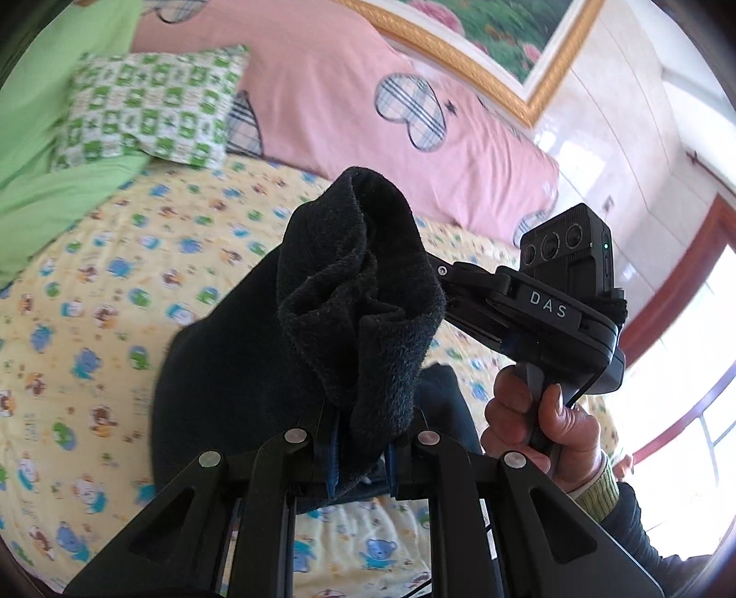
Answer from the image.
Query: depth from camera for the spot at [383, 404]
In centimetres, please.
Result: It's roughly 7.9 centimetres from the lens.
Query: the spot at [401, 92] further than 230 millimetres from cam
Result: yes
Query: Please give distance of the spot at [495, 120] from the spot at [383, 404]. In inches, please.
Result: The distance is about 38.7 inches.
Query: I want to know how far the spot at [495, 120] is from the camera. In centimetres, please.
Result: Close to 69.5 centimetres.
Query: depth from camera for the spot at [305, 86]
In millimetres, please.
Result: Around 447 millimetres.
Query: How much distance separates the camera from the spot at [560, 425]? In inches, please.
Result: Approximately 4.0 inches.
